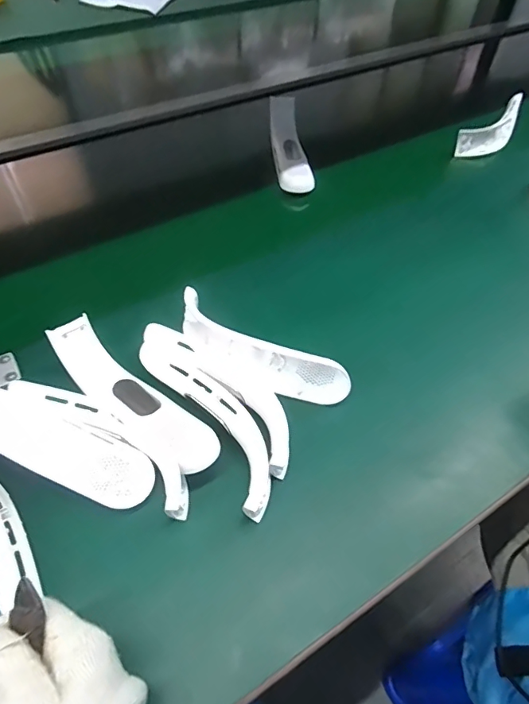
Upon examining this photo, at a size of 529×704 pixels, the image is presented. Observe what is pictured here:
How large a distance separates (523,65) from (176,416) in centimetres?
258.8

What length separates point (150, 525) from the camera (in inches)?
15.05

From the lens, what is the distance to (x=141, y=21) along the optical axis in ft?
3.772

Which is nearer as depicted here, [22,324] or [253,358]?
[253,358]

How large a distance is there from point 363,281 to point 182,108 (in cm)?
49.0

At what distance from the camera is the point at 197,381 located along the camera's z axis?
0.418 meters

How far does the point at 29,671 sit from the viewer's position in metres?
0.244

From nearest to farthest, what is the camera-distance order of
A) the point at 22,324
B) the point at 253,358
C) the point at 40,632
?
the point at 40,632 < the point at 253,358 < the point at 22,324

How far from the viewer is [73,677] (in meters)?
0.251

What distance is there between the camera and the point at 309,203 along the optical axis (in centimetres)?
69.7

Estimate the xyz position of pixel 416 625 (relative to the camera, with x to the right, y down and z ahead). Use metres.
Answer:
(0.350, 0.633, 1.046)

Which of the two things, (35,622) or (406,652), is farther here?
(406,652)

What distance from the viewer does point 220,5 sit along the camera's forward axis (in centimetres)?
125.9

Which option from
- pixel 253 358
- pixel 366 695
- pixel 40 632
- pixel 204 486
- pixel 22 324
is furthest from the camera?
pixel 366 695

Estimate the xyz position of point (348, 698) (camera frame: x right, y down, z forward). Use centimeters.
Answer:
(16.9, 69.8, 90.8)

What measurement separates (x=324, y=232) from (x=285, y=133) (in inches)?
8.30

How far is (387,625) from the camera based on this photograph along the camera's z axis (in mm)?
1005

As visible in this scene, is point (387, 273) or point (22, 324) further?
point (387, 273)

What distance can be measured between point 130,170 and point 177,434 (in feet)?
7.685

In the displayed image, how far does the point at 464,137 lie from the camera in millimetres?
776

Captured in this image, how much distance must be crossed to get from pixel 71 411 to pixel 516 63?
8.668 ft

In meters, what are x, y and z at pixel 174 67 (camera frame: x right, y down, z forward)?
(-0.386, -1.219, 2.026)

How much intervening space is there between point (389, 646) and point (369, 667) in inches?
2.56
